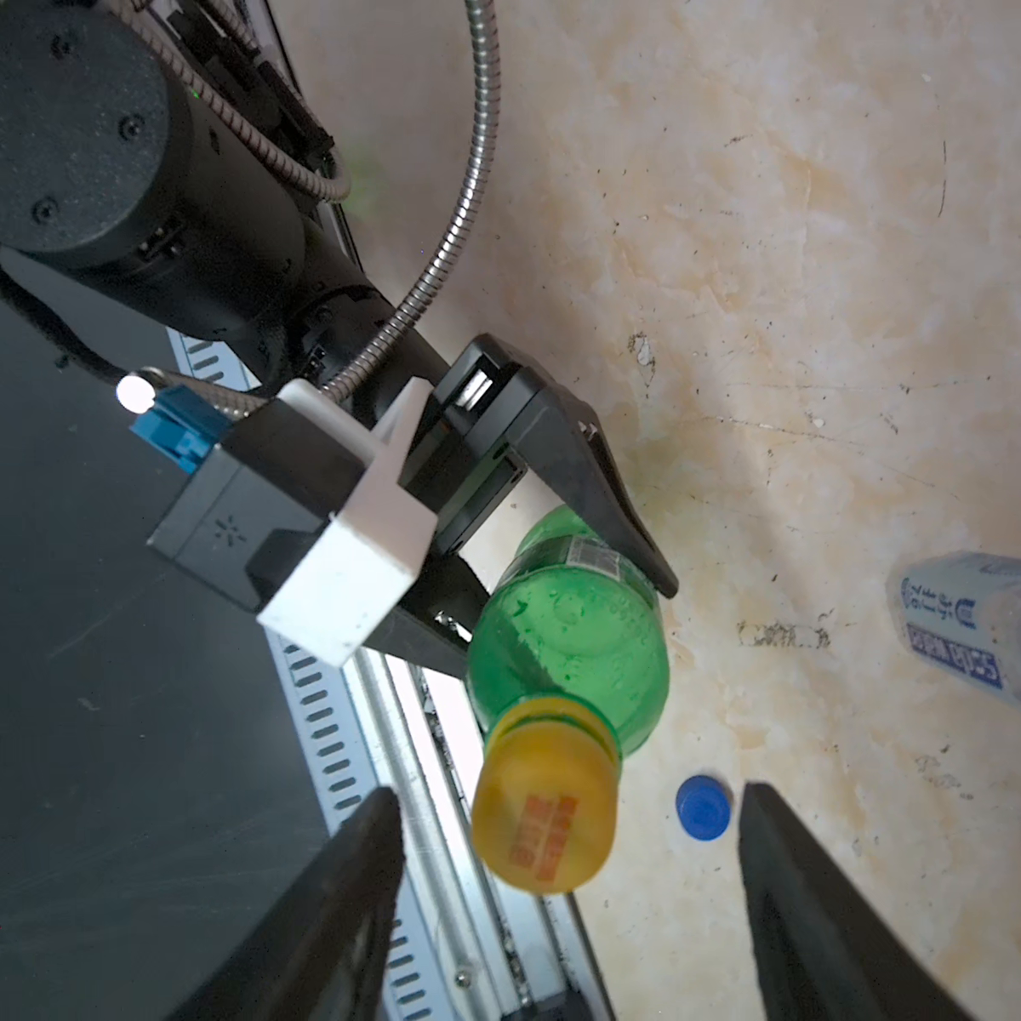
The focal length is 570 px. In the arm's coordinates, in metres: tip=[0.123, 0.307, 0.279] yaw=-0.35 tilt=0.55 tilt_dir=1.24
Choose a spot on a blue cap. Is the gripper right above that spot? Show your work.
Blue cap: pixel (702, 807)
Spot straight below the gripper: (577, 778)
Error right in the picture: about 0.074 m
Error up in the picture: about -0.100 m
Picture right, in the arm's axes = (cos(yaw), sin(yaw)) = (cos(-0.35), sin(-0.35)) = (0.939, -0.343)
Picture up, in the arm's axes = (-sin(yaw), cos(yaw)) = (0.343, 0.939)
Move = error right * picture right + error up * picture up = 0.074 * (0.939, -0.343) + (-0.100) * (0.343, 0.939) = (0.035, -0.119) m
Target = tip + move = (0.123, 0.307) + (0.035, -0.119) = (0.158, 0.188) m
Distance to move = sqrt(0.035^2 + (-0.119)^2) = 0.124 m
Lined up (within 0.02 m)? 0.124 >= 0.02, so no
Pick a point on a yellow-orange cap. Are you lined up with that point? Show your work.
Yellow-orange cap: pixel (544, 818)
Spot straight below the gripper: (577, 778)
Error right in the picture: about -0.007 m
Error up in the picture: about -0.007 m
Picture right, in the arm's axes = (cos(yaw), sin(yaw)) = (cos(-0.35), sin(-0.35)) = (0.939, -0.343)
Picture up, in the arm's axes = (-sin(yaw), cos(yaw)) = (0.343, 0.939)
Move = error right * picture right + error up * picture up = -0.007 * (0.939, -0.343) + (-0.007) * (0.343, 0.939) = (-0.009, -0.004) m
Target = tip + move = (0.123, 0.307) + (-0.009, -0.004) = (0.114, 0.303) m
Distance to move = sqrt((-0.009)^2 + (-0.004)^2) = 0.010 m
Lined up (within 0.02 m)? 0.010 < 0.02, so yes
